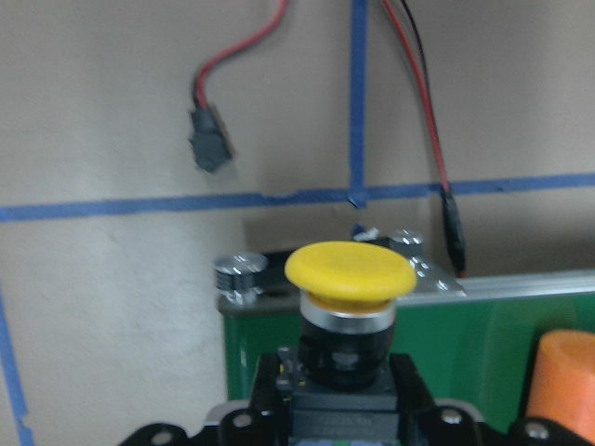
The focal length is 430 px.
Next target the yellow button: what gripper-frame move gets the fingertips there?
Answer:
Right 0.2 cm; up 4.7 cm; back 3.2 cm.
